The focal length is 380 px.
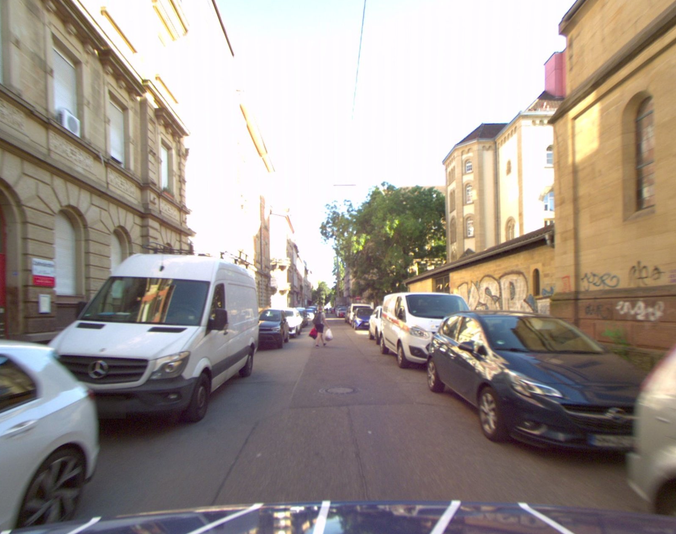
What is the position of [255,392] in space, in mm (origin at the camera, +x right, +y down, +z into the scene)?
(-1722, 2590, 7602)

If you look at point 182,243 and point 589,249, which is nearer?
point 589,249

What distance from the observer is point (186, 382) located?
4.81 meters

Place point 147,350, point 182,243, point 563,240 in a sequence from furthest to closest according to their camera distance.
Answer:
1. point 182,243
2. point 563,240
3. point 147,350

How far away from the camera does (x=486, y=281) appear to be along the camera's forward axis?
53.0ft

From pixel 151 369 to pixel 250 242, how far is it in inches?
1028

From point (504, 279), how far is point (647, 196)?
6.57 m

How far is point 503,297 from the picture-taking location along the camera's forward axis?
14616mm

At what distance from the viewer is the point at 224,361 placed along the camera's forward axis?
21.4ft

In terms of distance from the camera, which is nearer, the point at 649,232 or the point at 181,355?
the point at 181,355

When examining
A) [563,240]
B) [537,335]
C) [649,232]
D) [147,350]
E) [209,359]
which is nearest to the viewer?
[147,350]

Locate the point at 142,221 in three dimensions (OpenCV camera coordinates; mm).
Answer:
(-6118, -1376, 11979)

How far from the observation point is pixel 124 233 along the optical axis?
1101 cm

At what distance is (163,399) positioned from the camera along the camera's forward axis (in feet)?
14.5

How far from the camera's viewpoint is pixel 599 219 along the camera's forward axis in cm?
918

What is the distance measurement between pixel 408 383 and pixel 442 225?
3573 centimetres

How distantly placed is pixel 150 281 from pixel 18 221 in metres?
3.50

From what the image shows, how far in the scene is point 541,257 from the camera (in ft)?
39.6

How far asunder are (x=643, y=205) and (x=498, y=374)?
6497 millimetres

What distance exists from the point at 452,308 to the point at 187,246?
1043cm

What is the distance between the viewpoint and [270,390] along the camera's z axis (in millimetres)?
7665

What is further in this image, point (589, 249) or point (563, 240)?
point (563, 240)

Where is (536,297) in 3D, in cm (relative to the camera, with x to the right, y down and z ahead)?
(628, 102, 1235)
